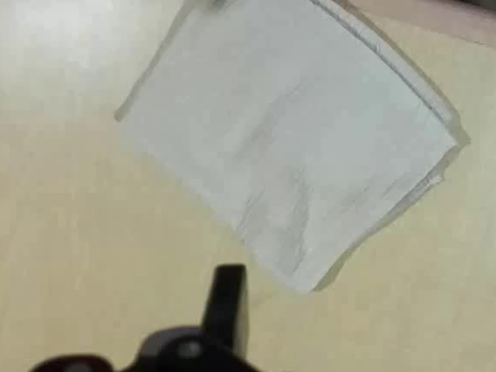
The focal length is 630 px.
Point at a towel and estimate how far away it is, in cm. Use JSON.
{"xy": [282, 109], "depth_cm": 49.9}
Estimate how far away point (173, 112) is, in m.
0.520
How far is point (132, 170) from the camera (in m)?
0.544
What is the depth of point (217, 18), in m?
0.491
